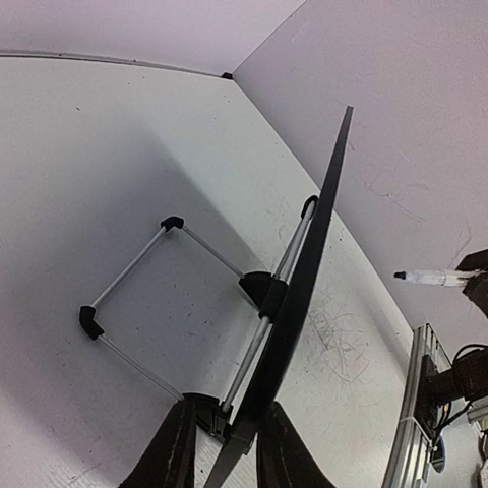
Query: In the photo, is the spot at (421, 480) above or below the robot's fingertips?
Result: Below
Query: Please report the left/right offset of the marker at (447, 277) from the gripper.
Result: 0.129 m to the right
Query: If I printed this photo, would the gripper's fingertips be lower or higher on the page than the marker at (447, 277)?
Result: Lower
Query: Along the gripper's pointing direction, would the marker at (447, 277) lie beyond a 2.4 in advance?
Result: Yes
